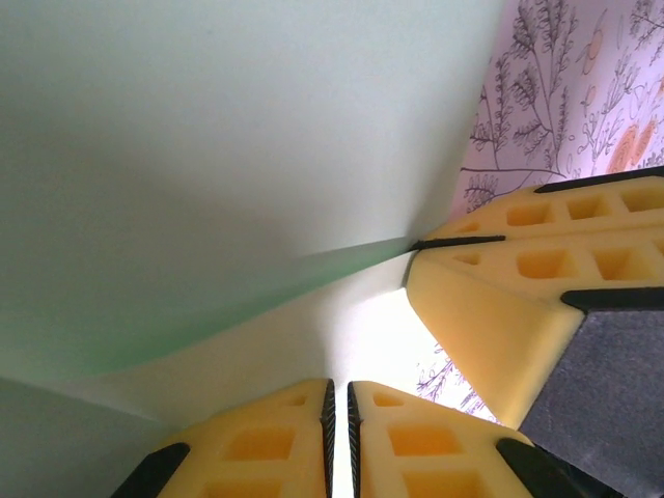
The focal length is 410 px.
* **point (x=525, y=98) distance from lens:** 4.5 in
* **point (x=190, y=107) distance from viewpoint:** 2.0 in
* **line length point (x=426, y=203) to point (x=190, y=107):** 2.5 in
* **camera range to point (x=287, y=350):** 3.3 in
